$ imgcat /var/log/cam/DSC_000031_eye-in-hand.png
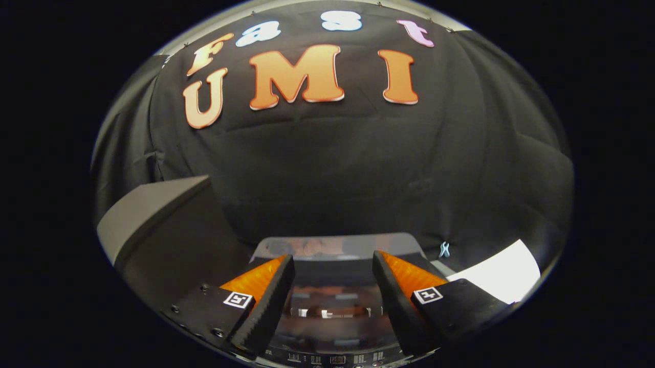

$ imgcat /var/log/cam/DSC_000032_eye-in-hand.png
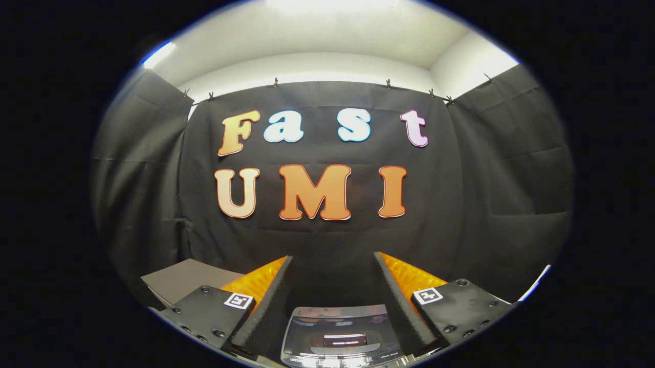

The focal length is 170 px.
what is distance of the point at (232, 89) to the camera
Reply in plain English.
Close to 99.6 cm.
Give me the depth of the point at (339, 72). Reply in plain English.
108.0 cm from the camera.
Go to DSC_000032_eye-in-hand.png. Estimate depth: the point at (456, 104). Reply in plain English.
That's 90.4 cm.
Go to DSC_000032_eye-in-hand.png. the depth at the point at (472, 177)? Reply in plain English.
It's about 83.0 cm away.
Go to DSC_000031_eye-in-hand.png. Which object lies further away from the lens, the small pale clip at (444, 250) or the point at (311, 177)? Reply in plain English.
the small pale clip at (444, 250)
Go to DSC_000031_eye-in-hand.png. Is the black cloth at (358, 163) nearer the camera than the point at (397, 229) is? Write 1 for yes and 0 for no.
1
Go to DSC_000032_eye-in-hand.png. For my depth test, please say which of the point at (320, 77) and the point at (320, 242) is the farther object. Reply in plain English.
That's the point at (320, 77).
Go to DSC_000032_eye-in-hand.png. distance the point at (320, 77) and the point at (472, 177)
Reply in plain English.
~145.3 cm
